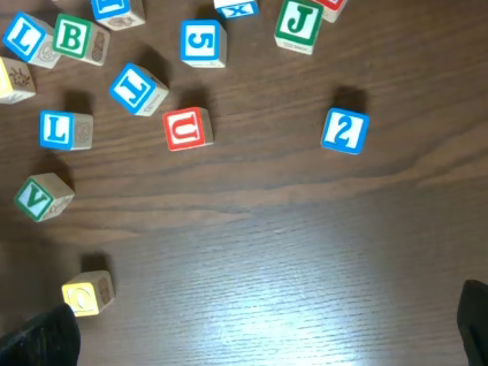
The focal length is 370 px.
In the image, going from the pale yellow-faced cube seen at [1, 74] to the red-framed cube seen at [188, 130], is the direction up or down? Down.
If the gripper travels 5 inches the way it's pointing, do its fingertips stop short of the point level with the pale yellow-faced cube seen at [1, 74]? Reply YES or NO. YES.
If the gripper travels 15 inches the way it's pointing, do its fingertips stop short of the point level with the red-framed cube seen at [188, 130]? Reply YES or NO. NO.
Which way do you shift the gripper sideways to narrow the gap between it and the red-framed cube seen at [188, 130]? Left.
